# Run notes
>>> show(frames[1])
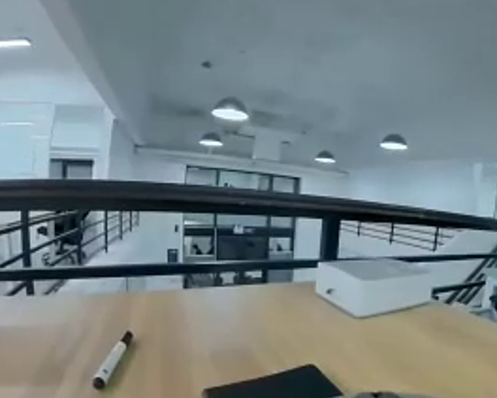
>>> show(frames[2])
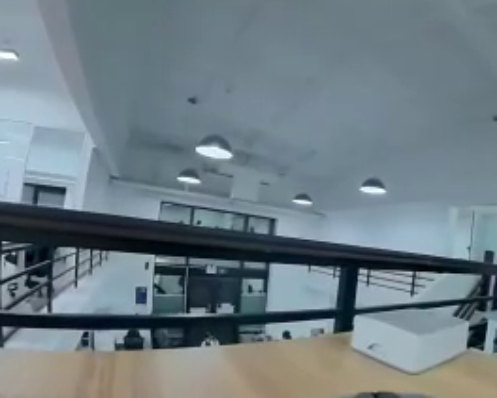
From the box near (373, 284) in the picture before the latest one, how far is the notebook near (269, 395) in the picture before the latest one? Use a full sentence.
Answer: The distance separating the box near (373, 284) in the picture before the latest one and the notebook near (269, 395) in the picture before the latest one is roughly 0.35 meters.
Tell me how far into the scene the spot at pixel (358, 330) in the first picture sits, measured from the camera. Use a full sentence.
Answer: In camera coordinates, the spot at pixel (358, 330) in the first picture has a depth of 0.47 meters.
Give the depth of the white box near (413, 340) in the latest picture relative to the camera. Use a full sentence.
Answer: The camera sees the white box near (413, 340) in the latest picture at a depth of 0.44 meters.
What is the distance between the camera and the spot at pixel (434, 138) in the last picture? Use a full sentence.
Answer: The depth at the spot at pixel (434, 138) in the last picture is 4.77 meters.
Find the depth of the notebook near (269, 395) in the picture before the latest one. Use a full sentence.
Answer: The camera sees the notebook near (269, 395) in the picture before the latest one at a depth of 0.29 meters.
